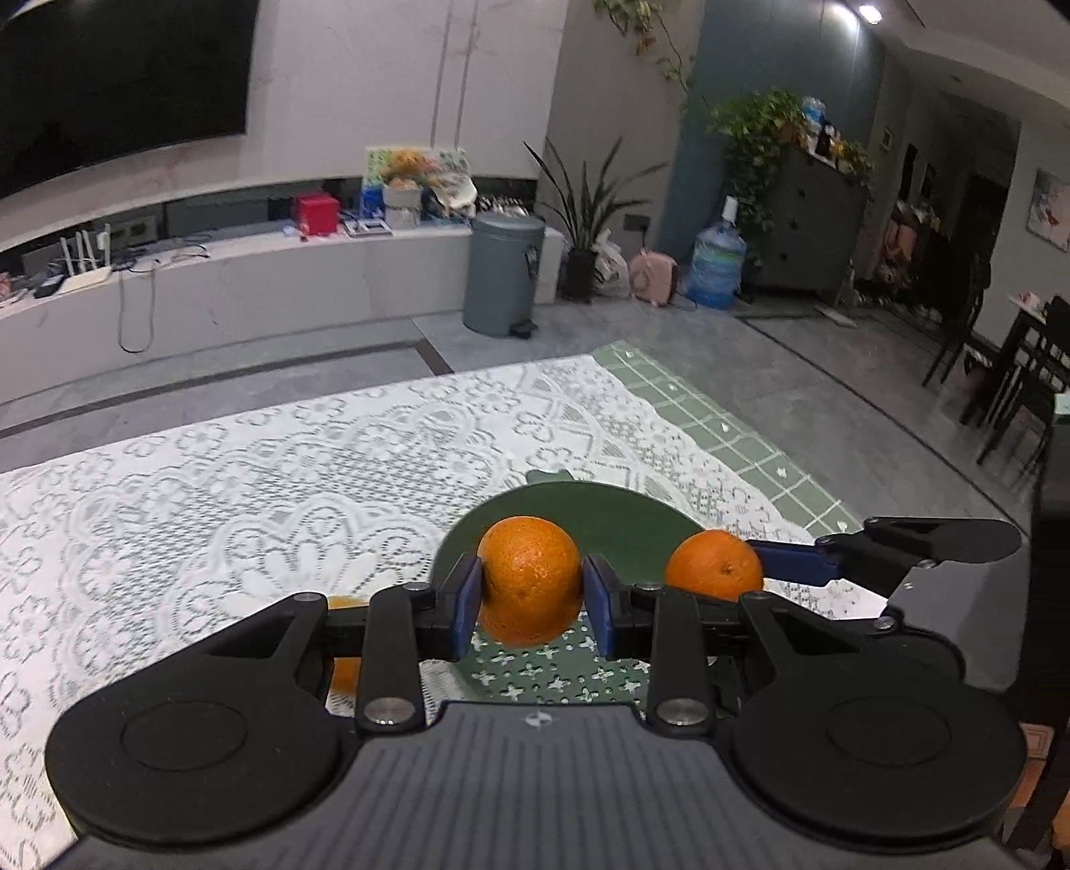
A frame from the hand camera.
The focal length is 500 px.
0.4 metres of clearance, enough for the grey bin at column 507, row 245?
yes
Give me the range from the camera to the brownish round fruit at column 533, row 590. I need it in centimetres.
It's roughly 14.0 centimetres from the lens.
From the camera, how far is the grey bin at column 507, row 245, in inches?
The grey bin at column 507, row 245 sits about 60.1 inches away.
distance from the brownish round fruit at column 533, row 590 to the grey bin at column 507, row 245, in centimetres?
155.4 centimetres
